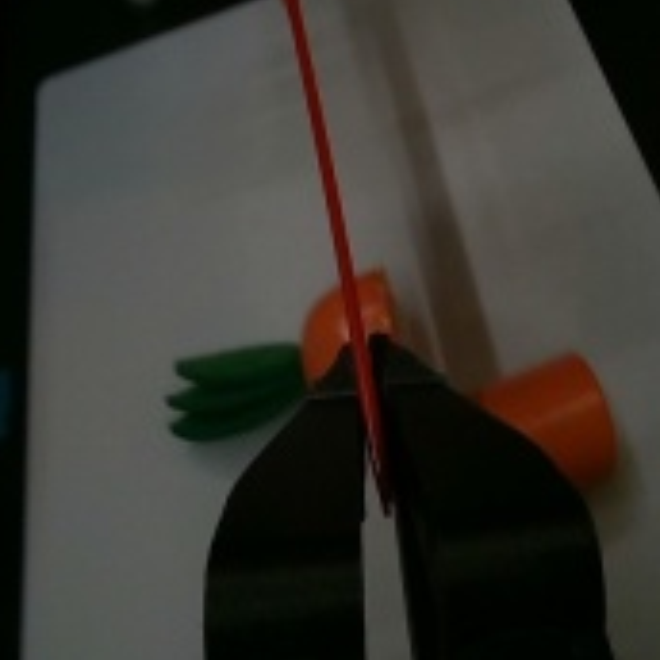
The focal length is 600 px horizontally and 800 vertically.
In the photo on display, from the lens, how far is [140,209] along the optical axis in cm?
34.3

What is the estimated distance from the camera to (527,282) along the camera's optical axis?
0.28 meters

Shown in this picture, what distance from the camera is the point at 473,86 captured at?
0.33 meters

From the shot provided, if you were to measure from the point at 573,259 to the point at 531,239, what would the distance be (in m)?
0.02

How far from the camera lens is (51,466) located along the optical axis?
0.30 metres

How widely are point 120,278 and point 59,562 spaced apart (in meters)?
0.11

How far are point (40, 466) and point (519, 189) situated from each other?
0.843 ft

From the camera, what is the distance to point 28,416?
12.08 inches

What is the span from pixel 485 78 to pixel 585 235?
0.09 metres

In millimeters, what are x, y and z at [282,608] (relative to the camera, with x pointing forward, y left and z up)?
(72, 6, -24)

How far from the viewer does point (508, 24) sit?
1.104 feet

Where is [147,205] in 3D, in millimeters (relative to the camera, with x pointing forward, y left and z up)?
(342, 103, 53)

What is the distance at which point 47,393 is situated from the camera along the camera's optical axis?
0.31 meters

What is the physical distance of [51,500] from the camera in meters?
0.29

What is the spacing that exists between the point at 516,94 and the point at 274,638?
0.30m

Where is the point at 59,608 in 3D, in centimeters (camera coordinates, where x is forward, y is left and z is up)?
(27.4, 11.9, -9.1)

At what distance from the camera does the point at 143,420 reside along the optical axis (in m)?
0.30

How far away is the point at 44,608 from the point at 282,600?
24.6 cm
